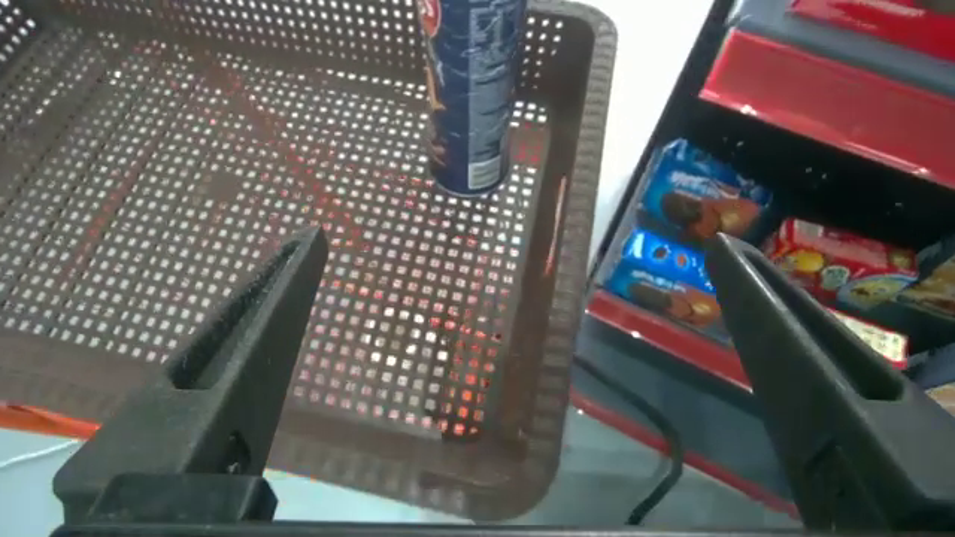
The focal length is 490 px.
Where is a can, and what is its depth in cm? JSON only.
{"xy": [469, 27], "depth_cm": 23.3}
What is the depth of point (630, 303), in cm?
60.6
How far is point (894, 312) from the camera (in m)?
0.602
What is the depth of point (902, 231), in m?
0.562
